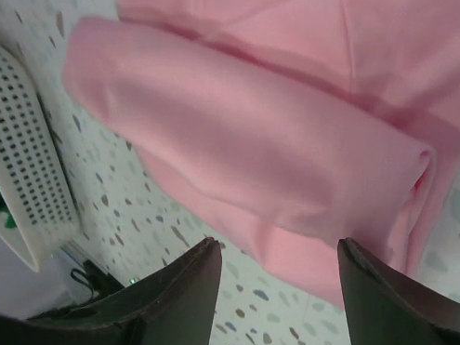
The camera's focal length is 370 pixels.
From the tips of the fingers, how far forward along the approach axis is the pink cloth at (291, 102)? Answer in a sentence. Only counting the approach direction, the pink cloth at (291, 102) is forward of the fingertip plane by 2.6 inches.
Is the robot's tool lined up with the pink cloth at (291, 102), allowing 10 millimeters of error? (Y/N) N
